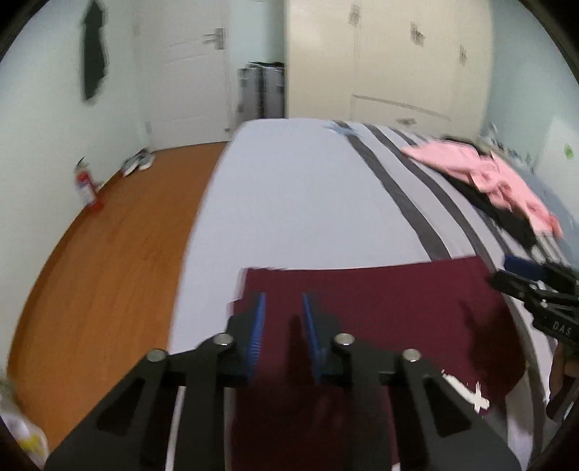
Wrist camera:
The camera sees the surface at 271,178 at a depth of 0.34 metres.
When the surface at 148,122 and the surface at 413,144 are compared by distance to the camera, the closer is the surface at 413,144.
Of the surface at 136,83 and the surface at 440,249, nearest the camera position is the surface at 440,249.
The real-world distance between the surface at 413,144 and the surface at 271,178 is approximately 0.47 metres.
Straight-line distance, the surface at 148,122 to the surface at 264,233: 1.96 metres.
The estimated depth of the surface at 439,218 from the camera is 0.28 metres.
Seen from the camera, the surface at 264,233 lies at a depth of 0.25 metres.
